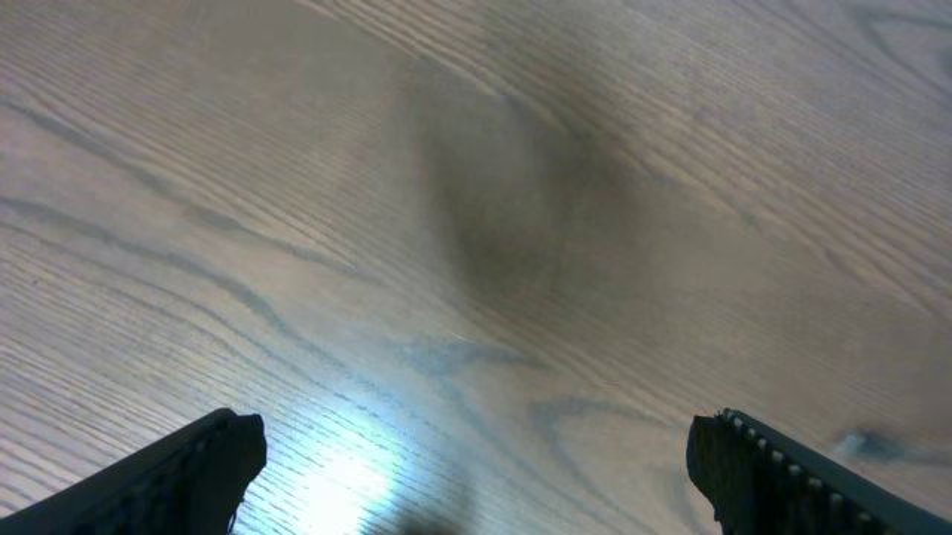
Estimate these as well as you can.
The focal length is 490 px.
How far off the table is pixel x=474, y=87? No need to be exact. 0 centimeters.
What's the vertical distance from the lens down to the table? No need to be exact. 37 centimeters.
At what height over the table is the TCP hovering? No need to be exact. 27 centimeters.
